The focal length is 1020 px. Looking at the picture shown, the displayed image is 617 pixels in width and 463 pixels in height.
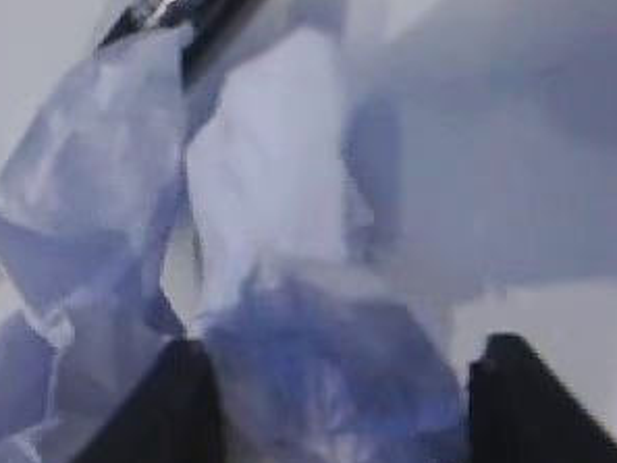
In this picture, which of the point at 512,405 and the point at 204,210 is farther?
the point at 204,210

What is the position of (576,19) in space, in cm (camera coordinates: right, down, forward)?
(3.5, -2.8, 13.1)

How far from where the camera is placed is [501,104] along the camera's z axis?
139 mm

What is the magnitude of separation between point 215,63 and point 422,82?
0.035 meters

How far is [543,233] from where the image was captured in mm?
143

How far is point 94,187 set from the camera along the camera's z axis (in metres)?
0.131

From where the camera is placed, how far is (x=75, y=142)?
5.19 inches

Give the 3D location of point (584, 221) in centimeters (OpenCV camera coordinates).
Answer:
(3.8, -0.1, 13.9)

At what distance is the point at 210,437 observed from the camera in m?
0.110

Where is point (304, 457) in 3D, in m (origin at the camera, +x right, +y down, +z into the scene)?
(0.000, 0.025, 0.114)

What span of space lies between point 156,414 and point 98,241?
0.124 ft

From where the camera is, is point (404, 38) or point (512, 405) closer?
point (512, 405)

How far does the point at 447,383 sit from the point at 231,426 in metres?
0.024

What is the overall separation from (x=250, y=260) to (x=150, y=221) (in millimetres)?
20

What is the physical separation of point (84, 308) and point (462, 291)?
0.183ft

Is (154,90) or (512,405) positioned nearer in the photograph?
(512,405)

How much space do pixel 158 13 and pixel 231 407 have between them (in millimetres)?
65

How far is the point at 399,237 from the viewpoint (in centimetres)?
15.4

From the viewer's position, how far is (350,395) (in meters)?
0.112

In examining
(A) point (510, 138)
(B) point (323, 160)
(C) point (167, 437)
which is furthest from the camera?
(A) point (510, 138)

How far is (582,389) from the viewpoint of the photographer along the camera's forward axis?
0.148m

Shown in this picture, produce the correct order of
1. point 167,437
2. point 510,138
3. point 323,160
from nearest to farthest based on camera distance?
point 167,437 → point 323,160 → point 510,138

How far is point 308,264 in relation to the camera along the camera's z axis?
0.116 m
